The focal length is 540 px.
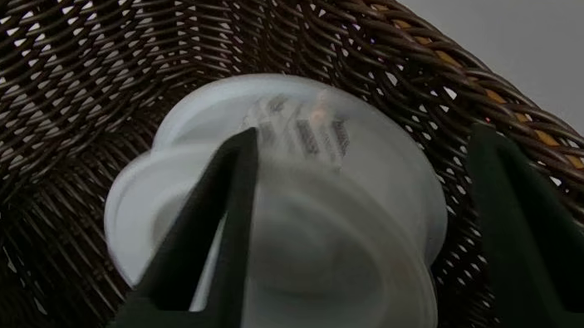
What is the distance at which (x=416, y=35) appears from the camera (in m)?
0.186

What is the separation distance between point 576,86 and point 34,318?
274 mm

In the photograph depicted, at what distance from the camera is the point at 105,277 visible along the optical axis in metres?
0.234

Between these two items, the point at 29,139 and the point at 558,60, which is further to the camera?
the point at 558,60

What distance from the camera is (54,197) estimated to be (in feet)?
0.816

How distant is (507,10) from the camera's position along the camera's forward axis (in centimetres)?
28.2

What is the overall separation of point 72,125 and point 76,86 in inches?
0.78

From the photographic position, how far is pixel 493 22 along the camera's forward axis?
283 mm

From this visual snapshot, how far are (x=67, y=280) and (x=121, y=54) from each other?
0.331 feet

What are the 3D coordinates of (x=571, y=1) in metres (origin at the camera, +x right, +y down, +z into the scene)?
(0.147, -0.085, 0.278)

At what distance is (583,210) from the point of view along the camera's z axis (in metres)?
0.171

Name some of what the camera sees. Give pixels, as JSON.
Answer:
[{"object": "disc", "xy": [317, 263]}]

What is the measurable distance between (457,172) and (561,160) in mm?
43

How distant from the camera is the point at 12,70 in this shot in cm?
21.7

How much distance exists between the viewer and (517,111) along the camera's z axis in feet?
0.574

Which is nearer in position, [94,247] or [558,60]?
[94,247]

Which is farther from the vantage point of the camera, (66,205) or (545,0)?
(545,0)

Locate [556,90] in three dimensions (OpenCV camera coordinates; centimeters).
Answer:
(13.5, -3.8, 27.1)
